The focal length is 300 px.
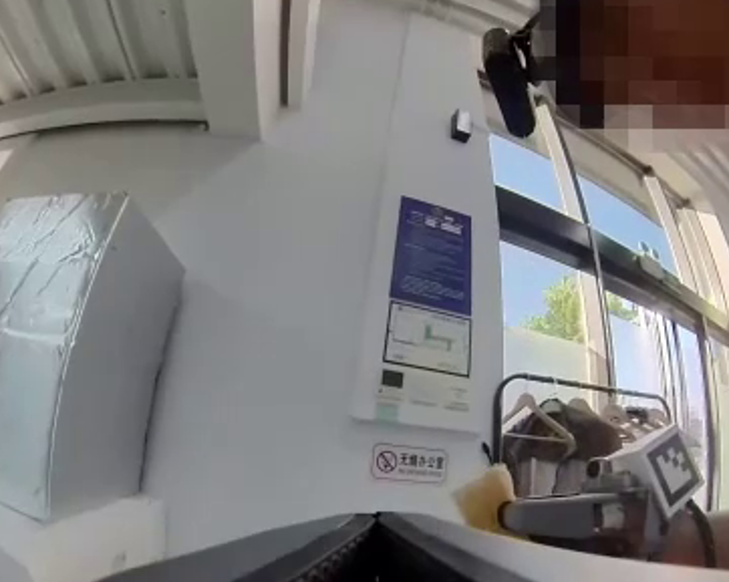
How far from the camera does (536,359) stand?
142.9cm

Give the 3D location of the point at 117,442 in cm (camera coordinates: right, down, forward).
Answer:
(-60.4, 33.0, 55.3)

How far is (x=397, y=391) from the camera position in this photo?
0.87 metres

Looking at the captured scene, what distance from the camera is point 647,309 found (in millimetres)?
1824

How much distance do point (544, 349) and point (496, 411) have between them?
2.600ft

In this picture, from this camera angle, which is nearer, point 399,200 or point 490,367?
point 490,367

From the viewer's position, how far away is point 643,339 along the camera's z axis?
1705 millimetres

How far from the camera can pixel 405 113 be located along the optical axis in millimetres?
1528

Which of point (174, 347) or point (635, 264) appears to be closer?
point (174, 347)

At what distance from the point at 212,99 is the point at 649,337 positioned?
9.693ft

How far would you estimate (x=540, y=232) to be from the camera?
1735mm

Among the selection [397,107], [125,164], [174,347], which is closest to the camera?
[174,347]

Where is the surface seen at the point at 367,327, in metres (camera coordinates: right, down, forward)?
(0.009, 0.114, 0.957)

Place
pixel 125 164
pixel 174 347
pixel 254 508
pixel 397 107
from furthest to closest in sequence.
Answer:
pixel 397 107
pixel 125 164
pixel 174 347
pixel 254 508

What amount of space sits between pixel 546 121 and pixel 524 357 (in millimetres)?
2545

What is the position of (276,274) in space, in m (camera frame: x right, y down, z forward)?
(-0.290, -0.058, 1.004)

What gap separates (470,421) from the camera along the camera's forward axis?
87.0 centimetres

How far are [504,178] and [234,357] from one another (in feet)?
6.95

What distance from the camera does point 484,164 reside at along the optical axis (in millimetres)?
1466

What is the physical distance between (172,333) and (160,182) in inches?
26.20

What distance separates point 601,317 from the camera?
155.2 centimetres

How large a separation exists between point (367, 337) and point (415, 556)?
877 mm
